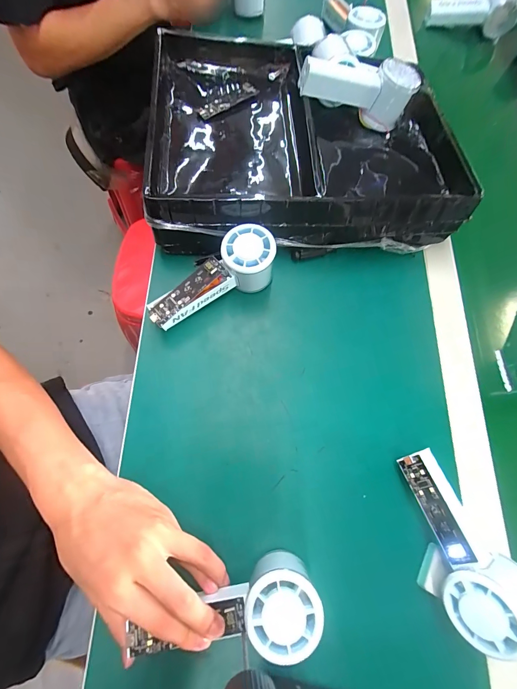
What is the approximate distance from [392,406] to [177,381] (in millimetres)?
241

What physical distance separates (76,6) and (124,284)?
0.458m

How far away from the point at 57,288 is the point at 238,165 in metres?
1.042

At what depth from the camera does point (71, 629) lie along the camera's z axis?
406mm

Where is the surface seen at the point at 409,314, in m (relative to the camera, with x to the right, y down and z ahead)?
(0.183, -0.036, 0.380)

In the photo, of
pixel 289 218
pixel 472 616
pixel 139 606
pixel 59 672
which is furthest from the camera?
pixel 59 672

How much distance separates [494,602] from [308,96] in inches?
21.57

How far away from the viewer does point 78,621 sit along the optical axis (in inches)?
16.25

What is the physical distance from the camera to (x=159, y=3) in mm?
487

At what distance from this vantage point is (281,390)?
35.0 centimetres

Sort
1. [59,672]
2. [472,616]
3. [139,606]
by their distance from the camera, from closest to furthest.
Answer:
1. [139,606]
2. [472,616]
3. [59,672]

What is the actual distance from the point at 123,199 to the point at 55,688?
4.155 feet

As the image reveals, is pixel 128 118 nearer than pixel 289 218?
No

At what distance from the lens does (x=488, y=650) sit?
9.54 inches

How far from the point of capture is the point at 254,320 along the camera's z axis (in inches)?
14.56

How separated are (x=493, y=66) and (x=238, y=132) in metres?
0.601

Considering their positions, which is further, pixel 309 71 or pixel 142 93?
pixel 142 93

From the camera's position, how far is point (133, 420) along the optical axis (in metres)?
0.322

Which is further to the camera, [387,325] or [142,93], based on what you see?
[142,93]

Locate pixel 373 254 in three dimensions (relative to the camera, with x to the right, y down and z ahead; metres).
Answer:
(0.148, -0.115, 0.402)

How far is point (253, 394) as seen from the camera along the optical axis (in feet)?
1.140

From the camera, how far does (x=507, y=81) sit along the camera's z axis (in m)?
0.620

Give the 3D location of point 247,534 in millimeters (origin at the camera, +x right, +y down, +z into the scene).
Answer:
(-12, 200, 328)
